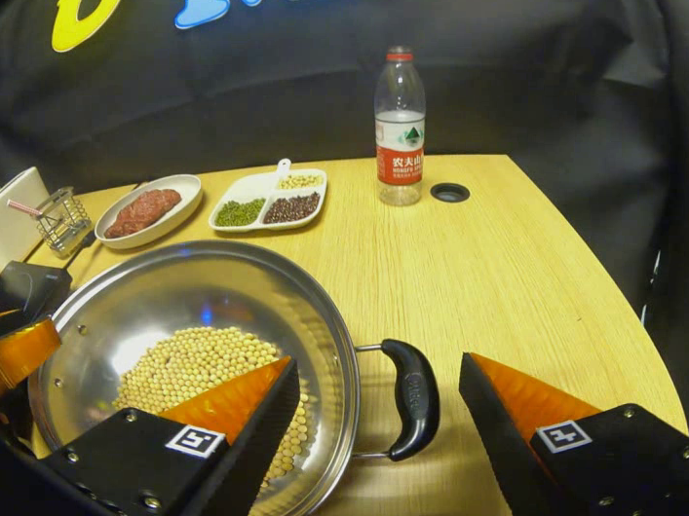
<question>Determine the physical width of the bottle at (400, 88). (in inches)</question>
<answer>Approx. 2.3 inches</answer>
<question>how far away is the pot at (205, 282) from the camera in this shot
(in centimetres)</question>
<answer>Approx. 24.1 centimetres</answer>
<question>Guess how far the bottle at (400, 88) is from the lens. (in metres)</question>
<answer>Approx. 0.324 metres</answer>
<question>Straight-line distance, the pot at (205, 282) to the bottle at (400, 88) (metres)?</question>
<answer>Approx. 0.309 metres</answer>
